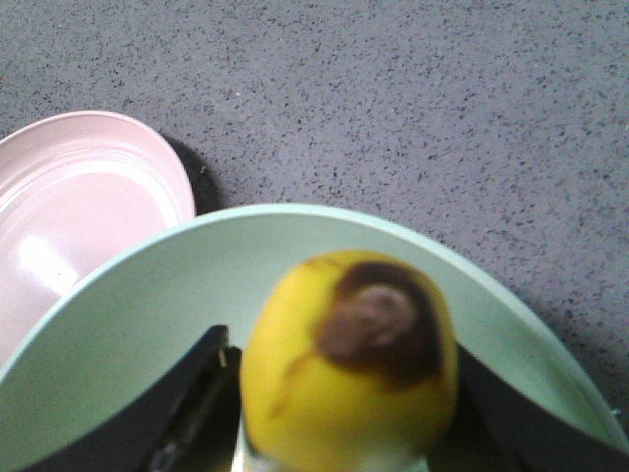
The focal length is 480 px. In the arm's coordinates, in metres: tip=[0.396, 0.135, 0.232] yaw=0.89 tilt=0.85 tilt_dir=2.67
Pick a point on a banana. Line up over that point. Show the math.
Banana: pixel (348, 369)
Going straight down, the gripper lands at: (323, 357)
Offset right in the picture ≈ 0.013 m
Offset up in the picture ≈ -0.010 m
Picture right, in the arm's axes = (cos(yaw), sin(yaw)) = (cos(0.89), sin(0.89)) = (0.629, 0.777)
Picture up, in the arm's axes = (-sin(yaw), cos(yaw)) = (-0.777, 0.629)
Move = offset right × picture right + offset up × picture up = 0.013 × (0.629, 0.777) + (-0.010) × (-0.777, 0.629) = (0.016, 0.004) m
New position = tip + move = (0.396, 0.135) + (0.016, 0.004) = (0.412, 0.139) m
Length of the move = √(0.016² + 0.004²) = 0.016 m
Lined up before moving (within 0.02 m)? 0.016 < 0.02, so yes
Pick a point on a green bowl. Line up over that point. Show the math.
Green bowl: pixel (206, 272)
Going straight down, the gripper lands at: (323, 357)
Offset right in the picture ≈ -0.056 m
Offset up in the picture ≈ 0.044 m
Picture right, in the arm's axes = (cos(yaw), sin(yaw)) = (cos(0.89), sin(0.89)) = (0.629, 0.777)
Picture up, in the arm's axes = (-sin(yaw), cos(yaw)) = (-0.777, 0.629)
Move = offset right × picture right + offset up × picture up = -0.056 × (0.629, 0.777) + 0.044 × (-0.777, 0.629) = (-0.069, -0.016) m
New position = tip + move = (0.396, 0.135) + (-0.069, -0.016) = (0.327, 0.119) m
Length of the move = √((-0.069)² + (-0.016)²) = 0.071 m
Lined up before moving (within 0.02 m)? 0.071 ≥ 0.02, so no
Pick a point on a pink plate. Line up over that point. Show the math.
Pink plate: pixel (92, 182)
Going straight down, the gripper lands at: (323, 357)
Offset right in the picture ≈ -0.174 m
Offset up in the picture ≈ 0.143 m
Picture right, in the arm's axes = (cos(yaw), sin(yaw)) = (cos(0.89), sin(0.89)) = (0.629, 0.777)
Picture up, in the arm's axes = (-sin(yaw), cos(yaw)) = (-0.777, 0.629)
Move = offset right × picture right + offset up × picture up = -0.174 × (0.629, 0.777) + 0.143 × (-0.777, 0.629) = (-0.221, -0.045) m
New position = tip + move = (0.396, 0.135) + (-0.221, -0.045) = (0.175, 0.090) m
Length of the move = √((-0.221)² + (-0.045)²) = 0.226 m
Lined up before moving (within 0.02 m)? 0.226 ≥ 0.02, so no
